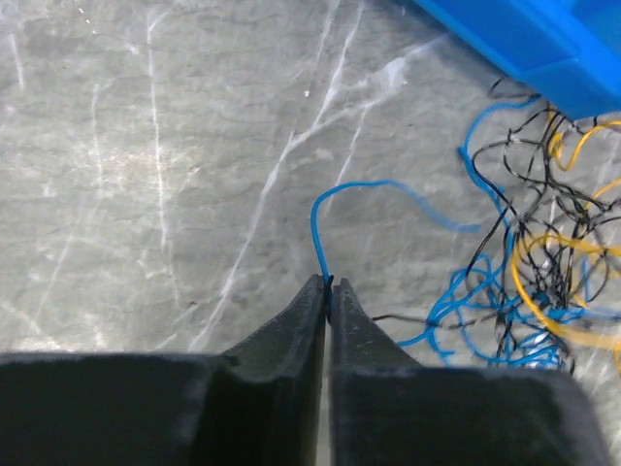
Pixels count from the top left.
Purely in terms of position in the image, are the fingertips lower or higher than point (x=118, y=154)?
lower

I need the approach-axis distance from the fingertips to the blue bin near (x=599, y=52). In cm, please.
about 9.1 centimeters

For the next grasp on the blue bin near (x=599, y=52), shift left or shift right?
right

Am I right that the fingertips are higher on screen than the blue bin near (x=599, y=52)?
no

